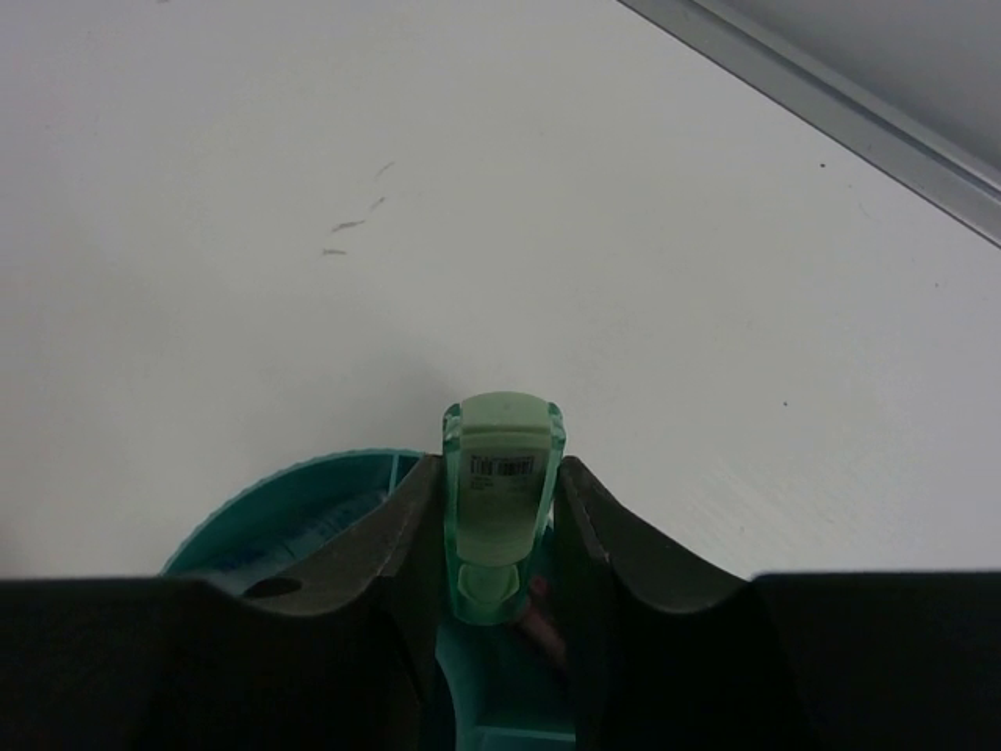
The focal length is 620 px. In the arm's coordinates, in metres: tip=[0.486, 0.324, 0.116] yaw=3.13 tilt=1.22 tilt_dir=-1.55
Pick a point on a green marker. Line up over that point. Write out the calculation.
Green marker: pixel (501, 424)
Where the gripper would land: (500, 472)
Error right in the image: about 0.002 m
Error up in the image: about 0.005 m
Image right, in the arm's axes = (cos(yaw), sin(yaw)) = (cos(3.13), sin(3.13)) = (-1.000, 0.012)
Image up, in the arm's axes = (-sin(yaw), cos(yaw)) = (-0.012, -1.000)
Move = error right * image right + error up * image up = 0.002 * (-1.000, 0.012) + 0.005 * (-0.012, -1.000) = (-0.002, -0.005) m
New position = tip + move = (0.486, 0.324) + (-0.002, -0.005) = (0.484, 0.319) m
Distance to move = sqrt((-0.002)^2 + (-0.005)^2) = 0.005 m
Lined up before the move (within 0.02 m)? 0.005 < 0.02, so yes
